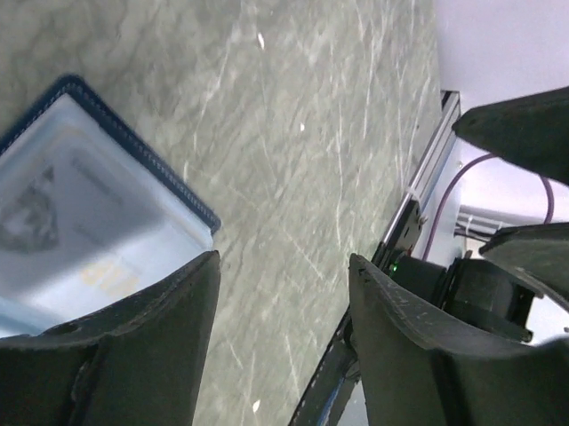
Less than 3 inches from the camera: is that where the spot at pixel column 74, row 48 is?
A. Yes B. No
B
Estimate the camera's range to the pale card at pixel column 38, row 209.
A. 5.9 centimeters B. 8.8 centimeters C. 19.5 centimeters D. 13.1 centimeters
D
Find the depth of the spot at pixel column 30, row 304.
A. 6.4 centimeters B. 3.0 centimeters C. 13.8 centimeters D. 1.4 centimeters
C
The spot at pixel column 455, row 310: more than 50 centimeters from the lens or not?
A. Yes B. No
B
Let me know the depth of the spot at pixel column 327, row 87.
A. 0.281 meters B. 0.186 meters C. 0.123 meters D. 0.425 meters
A
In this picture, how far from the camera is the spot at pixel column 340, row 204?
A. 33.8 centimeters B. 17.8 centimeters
A
